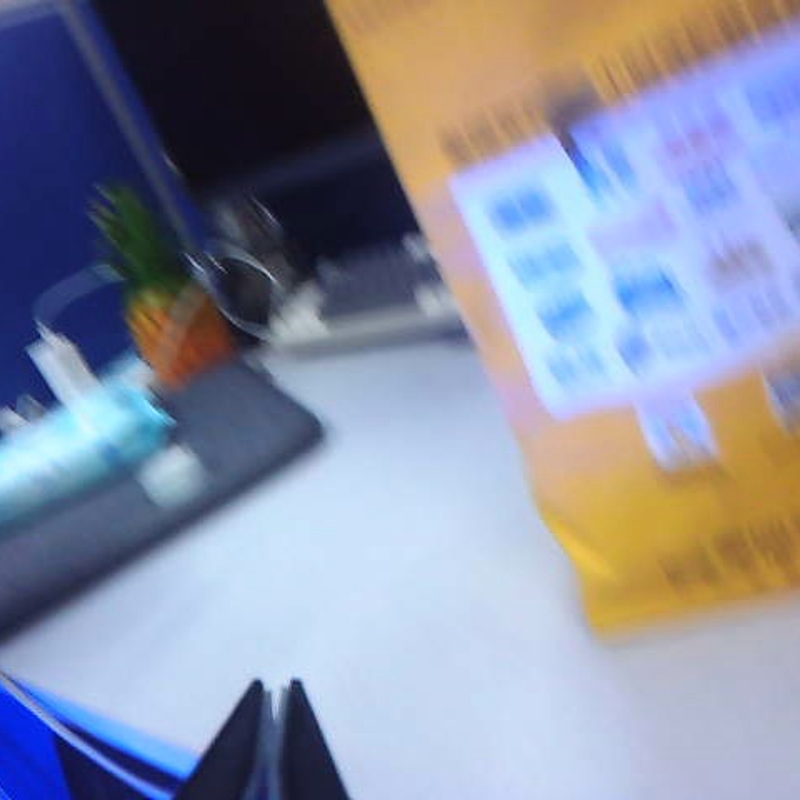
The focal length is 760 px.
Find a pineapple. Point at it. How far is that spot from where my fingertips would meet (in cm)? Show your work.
Where the fingertips would meet: at (275, 692), depth ≈ 9.6 cm
Pineapple: at (179, 329), depth ≈ 81.4 cm
Ahead = object depth − fingertip depth = 81.4 − 9.6 = 71.8 cm
Right of the fingertips ≈ -17.1 cm
Down from the fingertips ≈ -11.1 cm
Total distance = √(ahead² + right² + down²) = √(71.8² + (-17.1)² + (-11.1)²) = 74.6 cm
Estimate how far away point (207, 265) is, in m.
0.84
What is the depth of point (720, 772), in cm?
25.5
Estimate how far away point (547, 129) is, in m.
0.22
